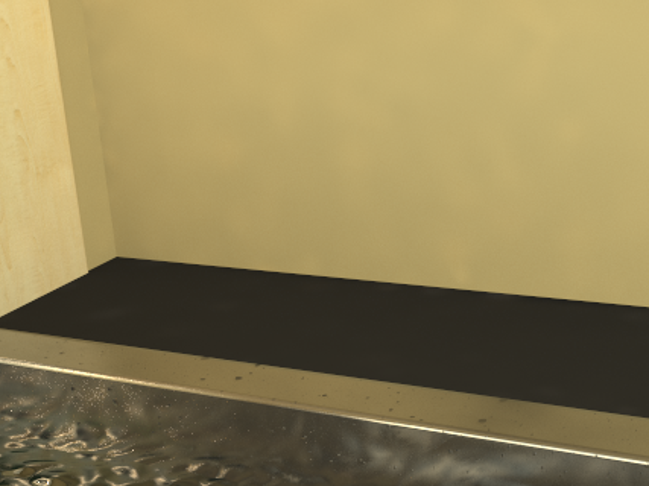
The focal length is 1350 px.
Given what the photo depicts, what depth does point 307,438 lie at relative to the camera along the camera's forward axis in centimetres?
153

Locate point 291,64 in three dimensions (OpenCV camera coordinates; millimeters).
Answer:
(-106, -547, 4193)

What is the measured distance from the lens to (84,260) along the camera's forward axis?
459 centimetres

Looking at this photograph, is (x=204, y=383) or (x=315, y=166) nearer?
(x=204, y=383)

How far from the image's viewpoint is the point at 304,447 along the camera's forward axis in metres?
1.53

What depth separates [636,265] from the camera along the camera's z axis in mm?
3844

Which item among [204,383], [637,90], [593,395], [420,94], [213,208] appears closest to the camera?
[204,383]

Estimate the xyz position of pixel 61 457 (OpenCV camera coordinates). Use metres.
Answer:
(-0.34, 0.28, 1.70)

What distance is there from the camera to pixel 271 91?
168 inches

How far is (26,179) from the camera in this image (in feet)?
14.1

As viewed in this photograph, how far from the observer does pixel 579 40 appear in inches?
147

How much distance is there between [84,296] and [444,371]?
1388 millimetres

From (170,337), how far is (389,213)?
2.58 feet

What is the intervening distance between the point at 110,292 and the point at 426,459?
3.05 m

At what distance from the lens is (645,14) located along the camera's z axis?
3634 mm

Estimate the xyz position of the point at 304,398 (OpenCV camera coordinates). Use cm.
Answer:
(-2, 18, 154)

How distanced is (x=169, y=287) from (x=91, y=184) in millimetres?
513

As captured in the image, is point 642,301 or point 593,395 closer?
point 593,395

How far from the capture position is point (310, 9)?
4105mm

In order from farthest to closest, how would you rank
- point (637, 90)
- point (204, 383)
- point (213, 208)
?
point (213, 208), point (637, 90), point (204, 383)

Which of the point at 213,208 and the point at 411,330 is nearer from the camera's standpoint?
the point at 411,330

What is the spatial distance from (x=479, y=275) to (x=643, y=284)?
493mm

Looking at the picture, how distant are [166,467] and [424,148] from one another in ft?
8.28
